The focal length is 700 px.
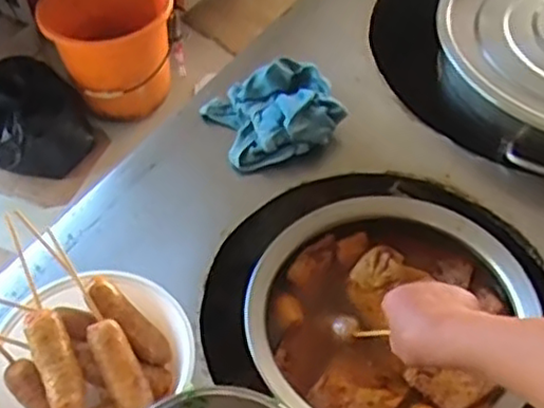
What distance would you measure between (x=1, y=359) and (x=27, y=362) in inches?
0.93

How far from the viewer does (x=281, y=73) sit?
82.8 cm

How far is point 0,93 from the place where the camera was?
1594mm

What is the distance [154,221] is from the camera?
747 millimetres

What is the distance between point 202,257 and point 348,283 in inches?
6.35

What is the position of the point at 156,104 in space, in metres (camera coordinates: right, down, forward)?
(-0.297, -0.257, 1.801)

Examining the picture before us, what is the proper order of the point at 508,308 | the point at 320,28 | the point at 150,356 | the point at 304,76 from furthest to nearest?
the point at 320,28 > the point at 304,76 > the point at 508,308 > the point at 150,356

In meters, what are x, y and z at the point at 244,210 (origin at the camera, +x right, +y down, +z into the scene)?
(-0.030, 0.007, 0.756)

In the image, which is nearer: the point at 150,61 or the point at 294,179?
the point at 294,179

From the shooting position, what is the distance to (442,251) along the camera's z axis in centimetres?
76.5

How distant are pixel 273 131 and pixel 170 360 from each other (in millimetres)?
281

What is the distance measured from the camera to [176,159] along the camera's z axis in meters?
0.800

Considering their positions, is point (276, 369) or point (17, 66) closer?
point (276, 369)

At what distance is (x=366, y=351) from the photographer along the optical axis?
0.702 meters

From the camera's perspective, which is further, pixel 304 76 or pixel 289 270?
pixel 304 76

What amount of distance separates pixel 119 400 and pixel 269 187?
0.988ft

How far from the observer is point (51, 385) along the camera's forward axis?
1.806 ft

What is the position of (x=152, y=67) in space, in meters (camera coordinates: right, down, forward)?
(-0.295, -0.338, 1.727)

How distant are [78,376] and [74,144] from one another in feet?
3.935

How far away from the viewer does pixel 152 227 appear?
2.430 feet

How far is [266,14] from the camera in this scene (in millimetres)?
2047

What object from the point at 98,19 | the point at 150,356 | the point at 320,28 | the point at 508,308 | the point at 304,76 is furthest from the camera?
the point at 98,19

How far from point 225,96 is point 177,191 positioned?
0.144 metres
